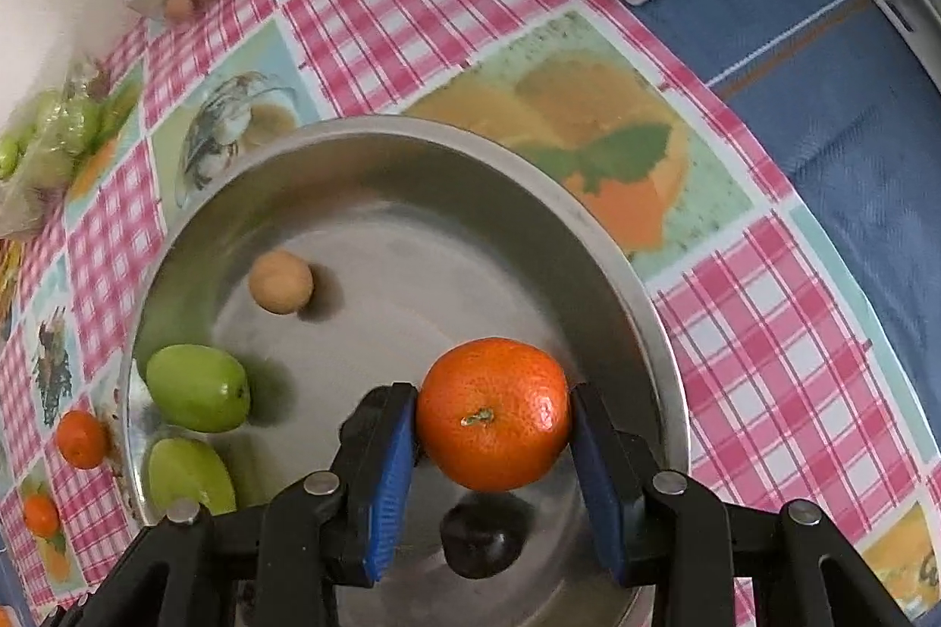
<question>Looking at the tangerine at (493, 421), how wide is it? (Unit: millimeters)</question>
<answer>It's about 36 millimeters across.</answer>
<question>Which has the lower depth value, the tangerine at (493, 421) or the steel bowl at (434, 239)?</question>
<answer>Going with the tangerine.</answer>
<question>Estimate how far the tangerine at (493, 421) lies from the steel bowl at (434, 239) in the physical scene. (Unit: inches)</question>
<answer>Best guess: 3.2 inches.</answer>
